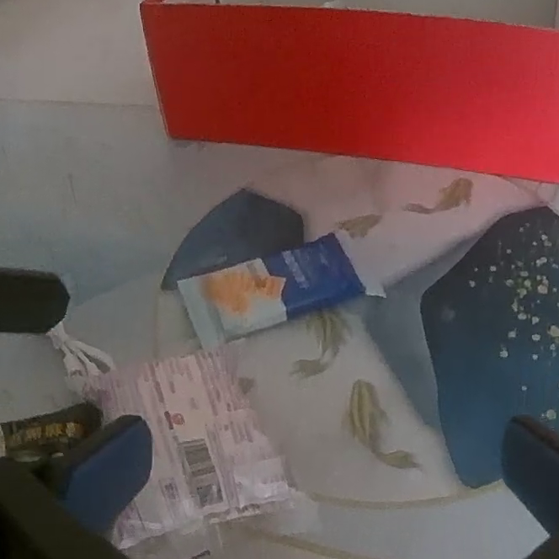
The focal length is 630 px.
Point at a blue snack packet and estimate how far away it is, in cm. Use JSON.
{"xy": [238, 300], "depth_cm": 30.7}
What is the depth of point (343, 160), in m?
0.407
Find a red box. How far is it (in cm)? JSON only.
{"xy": [453, 57], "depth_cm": 33.5}
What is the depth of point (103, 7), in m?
0.651
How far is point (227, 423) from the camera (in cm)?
23.4
